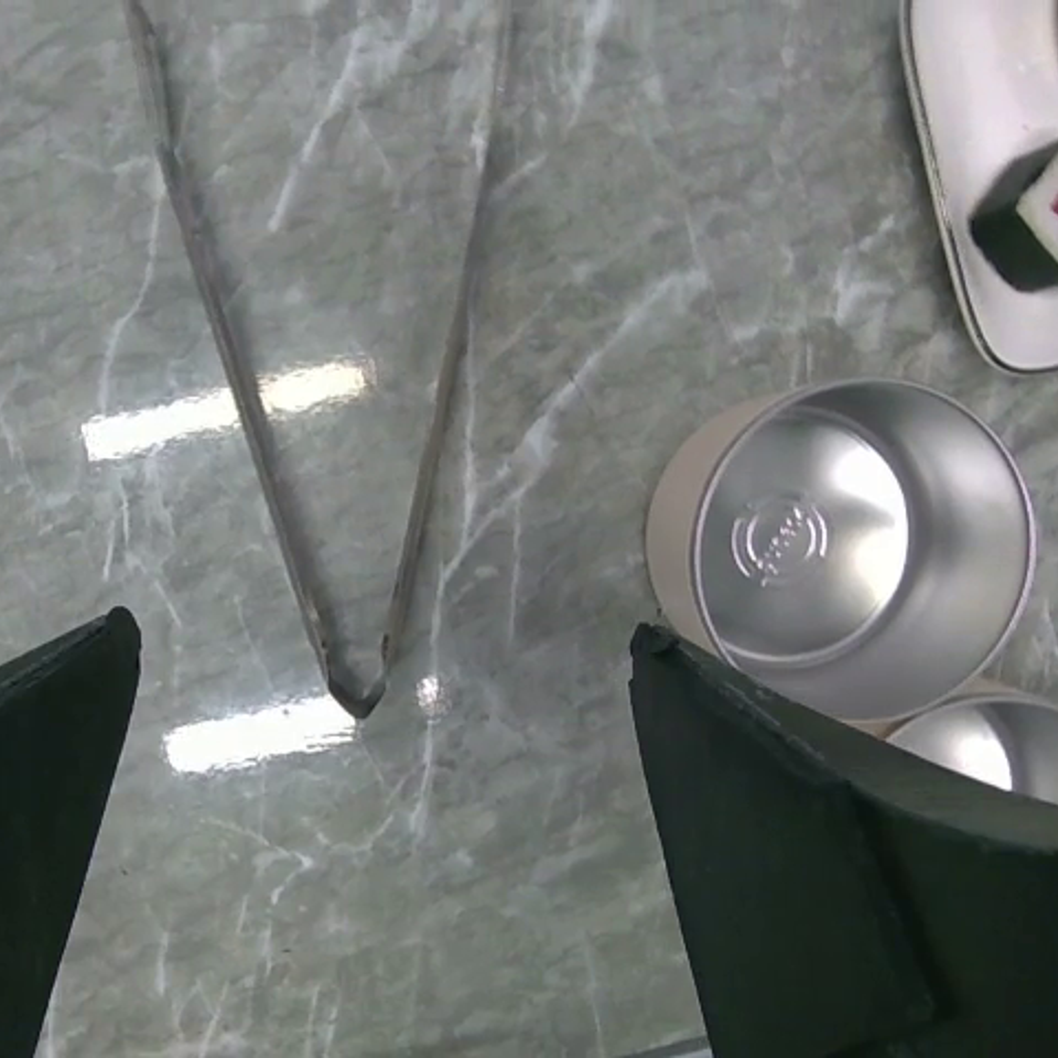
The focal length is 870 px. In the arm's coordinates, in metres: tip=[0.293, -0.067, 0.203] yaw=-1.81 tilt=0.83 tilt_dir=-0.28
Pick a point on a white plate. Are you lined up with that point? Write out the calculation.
White plate: at (984, 60)
Spot straight below the gripper: (382, 556)
Offset right in the picture ≈ 0.220 m
Offset up in the picture ≈ 0.187 m
Picture right, in the arm's axes = (cos(yaw), sin(yaw)) = (cos(-1.81), sin(-1.81)) = (-0.237, -0.972)
Picture up, in the arm's axes = (-sin(yaw), cos(yaw)) = (0.972, -0.237)
Move = offset right * picture right + offset up * picture up = 0.220 * (-0.237, -0.972) + 0.187 * (0.972, -0.237) = (0.130, -0.258) m
New position = tip + move = (0.293, -0.067) + (0.130, -0.258) = (0.423, -0.325) m
Distance to move = sqrt(0.130^2 + (-0.258)^2) = 0.289 m
Lined up (within 0.02 m)? 0.289 >= 0.02, so no
